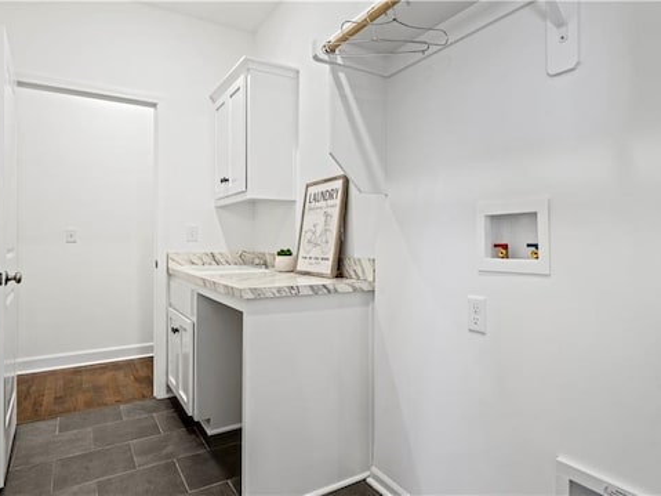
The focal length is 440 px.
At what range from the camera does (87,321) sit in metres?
3.89

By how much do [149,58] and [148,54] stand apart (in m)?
0.03

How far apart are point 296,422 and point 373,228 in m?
0.85

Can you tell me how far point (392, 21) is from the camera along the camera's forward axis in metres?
1.41

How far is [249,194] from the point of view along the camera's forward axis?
255 centimetres

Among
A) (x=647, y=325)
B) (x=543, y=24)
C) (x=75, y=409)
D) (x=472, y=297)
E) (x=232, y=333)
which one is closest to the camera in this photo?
(x=647, y=325)

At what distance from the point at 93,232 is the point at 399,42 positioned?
3.36 meters

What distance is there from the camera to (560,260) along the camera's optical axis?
1129 mm

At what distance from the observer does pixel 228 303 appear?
1.80 m

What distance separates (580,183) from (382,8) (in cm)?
75

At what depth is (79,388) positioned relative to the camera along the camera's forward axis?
3.19 metres

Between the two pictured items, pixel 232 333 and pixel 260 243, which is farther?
pixel 260 243

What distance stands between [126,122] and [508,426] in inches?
157

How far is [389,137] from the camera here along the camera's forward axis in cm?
178

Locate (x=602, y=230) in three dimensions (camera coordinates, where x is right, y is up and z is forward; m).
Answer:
(0.66, 0.04, 1.03)

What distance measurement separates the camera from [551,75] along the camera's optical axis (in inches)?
45.0

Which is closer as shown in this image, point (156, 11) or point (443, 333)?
point (443, 333)

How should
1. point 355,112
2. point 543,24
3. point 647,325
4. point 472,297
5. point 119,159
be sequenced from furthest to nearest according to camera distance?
point 119,159
point 355,112
point 472,297
point 543,24
point 647,325

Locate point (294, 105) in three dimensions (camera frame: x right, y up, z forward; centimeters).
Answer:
(-20, 83, 257)

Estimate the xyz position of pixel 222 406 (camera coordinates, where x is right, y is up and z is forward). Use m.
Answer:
(-0.56, -0.83, 2.34)

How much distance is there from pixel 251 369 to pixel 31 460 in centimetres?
133

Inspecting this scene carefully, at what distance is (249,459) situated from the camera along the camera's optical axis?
164 centimetres

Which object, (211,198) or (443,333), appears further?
(211,198)
